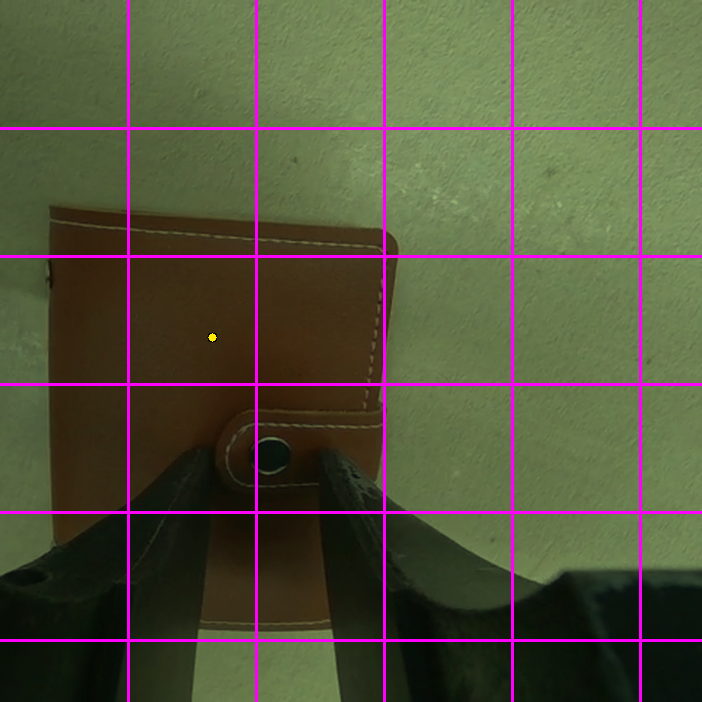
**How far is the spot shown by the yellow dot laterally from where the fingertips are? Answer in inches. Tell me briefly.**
0.5 in left, approximately.

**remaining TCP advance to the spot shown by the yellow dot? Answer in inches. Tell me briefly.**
About 0.7 in, forward only.

